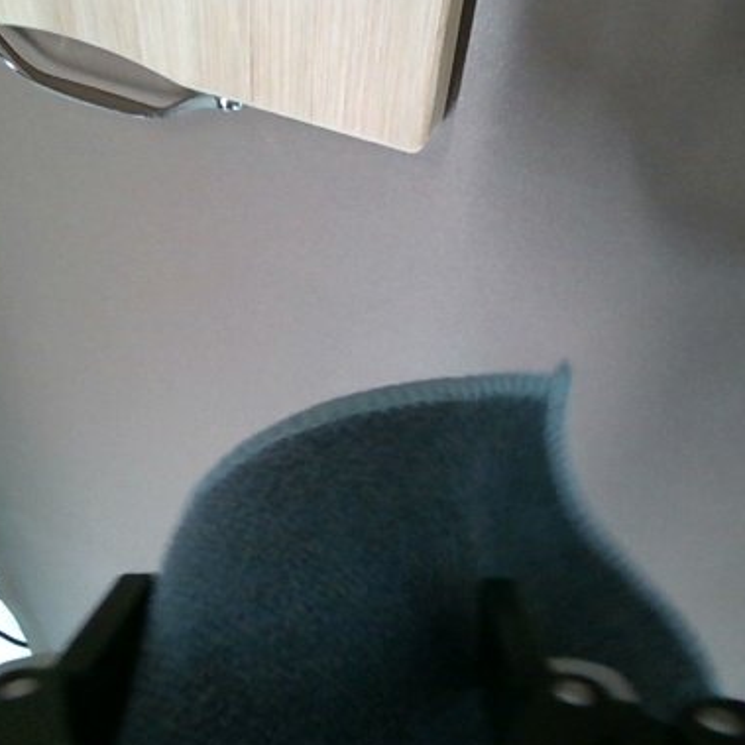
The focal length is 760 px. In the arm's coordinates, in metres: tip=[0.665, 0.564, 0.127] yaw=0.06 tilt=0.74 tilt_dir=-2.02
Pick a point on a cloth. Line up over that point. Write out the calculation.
Cloth: at (303, 673)
Going straight down, the gripper lands at: (488, 281)
Offset right in the image ≈ 0.010 m, after correcting for the viewing angle (in raw pixels, the point is left of the landing spot)
Offset up in the image ≈ 0.028 m, after correcting for the viewing angle (in raw pixels, the point is below the landing spot)
Image right, in the arm's axes = (cos(yaw), sin(yaw)) = (cos(0.06), sin(0.06)) = (0.998, 0.060)
Image up, in the arm's axes = (-sin(yaw), cos(yaw)) = (-0.060, 0.998)
Move = offset right * image right + offset up * image up = 0.010 * (0.998, 0.060) + 0.028 * (-0.060, 0.998) = (0.008, 0.029) m
New position = tip + move = (0.665, 0.564) + (0.008, 0.029) = (0.673, 0.593) m
Distance to move = sqrt(0.008^2 + 0.029^2) = 0.030 m
Lined up to begin with (within 0.02 m)? 0.030 >= 0.02, so no
